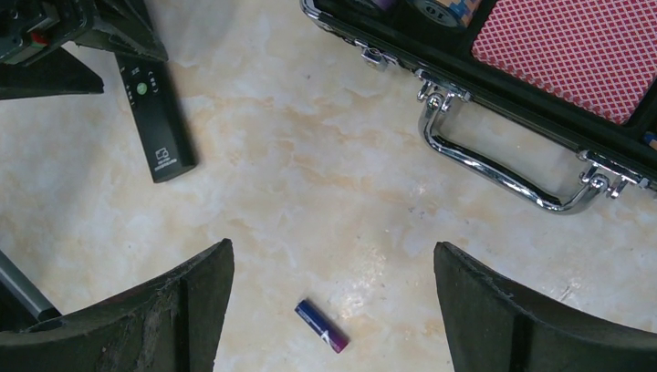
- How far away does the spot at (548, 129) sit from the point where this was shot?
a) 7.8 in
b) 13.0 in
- a
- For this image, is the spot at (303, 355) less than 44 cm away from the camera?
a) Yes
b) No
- a
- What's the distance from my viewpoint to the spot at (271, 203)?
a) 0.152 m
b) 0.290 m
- b
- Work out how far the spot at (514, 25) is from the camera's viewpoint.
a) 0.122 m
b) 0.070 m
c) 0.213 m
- c
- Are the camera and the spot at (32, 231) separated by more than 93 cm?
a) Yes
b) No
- b
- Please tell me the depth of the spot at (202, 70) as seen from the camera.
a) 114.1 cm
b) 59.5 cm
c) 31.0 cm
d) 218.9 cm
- c
